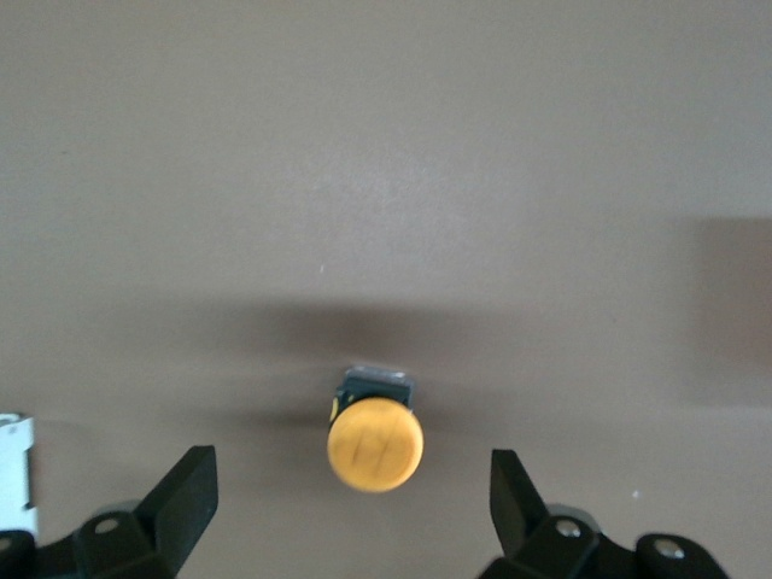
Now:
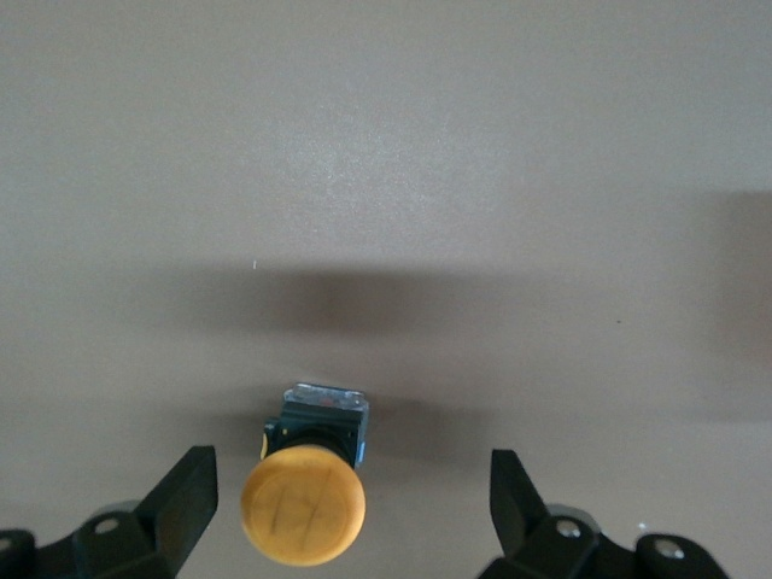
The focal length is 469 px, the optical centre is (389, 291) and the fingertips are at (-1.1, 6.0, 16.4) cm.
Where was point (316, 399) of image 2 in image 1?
[372, 376]
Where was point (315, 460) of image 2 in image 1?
[387, 406]
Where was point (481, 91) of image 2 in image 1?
[503, 134]
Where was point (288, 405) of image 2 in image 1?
[351, 380]
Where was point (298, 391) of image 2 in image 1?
[355, 371]
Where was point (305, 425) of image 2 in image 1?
[367, 393]
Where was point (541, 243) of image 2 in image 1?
[551, 256]
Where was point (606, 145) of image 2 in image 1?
[603, 179]
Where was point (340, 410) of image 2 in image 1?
[392, 385]
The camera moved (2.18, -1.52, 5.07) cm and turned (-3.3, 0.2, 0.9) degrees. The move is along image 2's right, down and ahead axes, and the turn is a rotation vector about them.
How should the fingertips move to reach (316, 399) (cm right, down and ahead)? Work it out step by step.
In image 1: (372, 376)
Lens distortion: small
Without the rotation = (372, 376) rotated by (3.3, -0.2, -0.9) degrees = (372, 349)
Parallax in x = 372 - 316 = 56 px
Pixels from centre = 372 - 389 = -17 px
Depth = (focal length * move right - pixels from centre * move ahead) / parallax = (469 * 2.18 - (-17) * 5.07) / 56 = (1022.42 - (-86.19)) / 56 = 1108.61 / 56 = 19.8 cm
Right of the camera = (x - centre x) * depth / focal length = (316 - 389) * 19.8 / 469 = -3.1 cm
Down from the camera = (y - centre y) * depth / focal length = (399 - 291) * 19.8 / 469 = 4.6 cm
From the fingertips = (right, down, depth) - fingertips = (-3.1, 4.6, 19.8) - (-1.1, 6.0, 16.4) = (-2.0, -1.4, 3.4) cm
If I closed now, would that point be between the fingertips? no
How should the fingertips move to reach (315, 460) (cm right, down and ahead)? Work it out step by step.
In image 1: (387, 406)
Lens distortion: small
Without the rotation = (387, 406) rotated by (3.3, -0.2, -0.9) degrees = (387, 378)
Parallax in y = 378 - 460 = -82 px
Pixels from centre = 378 - 291 = 87 px
Depth = (focal length * move down - pixels from centre * move ahead) / parallax = (469 * (-1.52) - 87 * 5.07) / (-82) = (-712.88 - 441.09) / (-82) = -1153.97 / (-82) = 14.1 cm
Right of the camera = (x - centre x) * depth / focal length = (315 - 389) * 14.1 / 469 = -2.2 cm
Down from the camera = (y - centre y) * depth / focal length = (460 - 291) * 14.1 / 469 = 5.1 cm
From the fingertips = (right, down, depth) - fingertips = (-2.2, 5.1, 14.1) - (-1.1, 6.0, 16.4) = (-1.1, -0.9, -2.3) cm
If I closed now, would that point be between the fingertips? maybe
